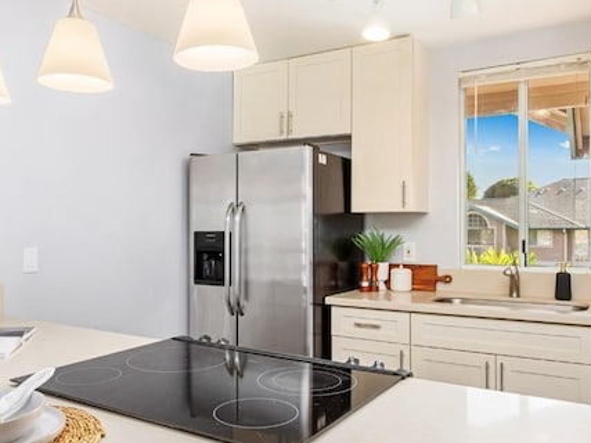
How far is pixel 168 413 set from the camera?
988mm

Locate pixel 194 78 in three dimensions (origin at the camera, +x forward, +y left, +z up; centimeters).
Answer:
(331, 64, 91)

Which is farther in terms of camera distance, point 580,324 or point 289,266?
point 289,266

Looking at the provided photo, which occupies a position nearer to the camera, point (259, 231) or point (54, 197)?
point (54, 197)

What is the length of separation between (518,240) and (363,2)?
164cm

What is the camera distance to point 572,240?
9.85 feet

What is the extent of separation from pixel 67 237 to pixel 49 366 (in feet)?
4.22

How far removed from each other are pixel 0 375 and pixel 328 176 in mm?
2129

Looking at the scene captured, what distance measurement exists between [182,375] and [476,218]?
8.12 feet

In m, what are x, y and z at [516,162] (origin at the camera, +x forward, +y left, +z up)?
(3.19, -1.32, 0.35)

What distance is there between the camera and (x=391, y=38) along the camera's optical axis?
10.2 ft

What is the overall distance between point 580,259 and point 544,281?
0.24 meters

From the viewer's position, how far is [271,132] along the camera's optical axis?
11.3ft

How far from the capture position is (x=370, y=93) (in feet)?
10.3

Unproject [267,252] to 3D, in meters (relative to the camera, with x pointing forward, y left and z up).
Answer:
(2.93, 0.16, -0.18)

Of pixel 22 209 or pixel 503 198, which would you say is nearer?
pixel 22 209

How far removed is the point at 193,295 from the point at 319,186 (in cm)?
102

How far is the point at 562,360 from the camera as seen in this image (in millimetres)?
2312

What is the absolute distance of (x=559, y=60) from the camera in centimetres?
298

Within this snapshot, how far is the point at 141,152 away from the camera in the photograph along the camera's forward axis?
9.58 ft

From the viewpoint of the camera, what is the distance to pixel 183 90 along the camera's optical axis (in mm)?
3223
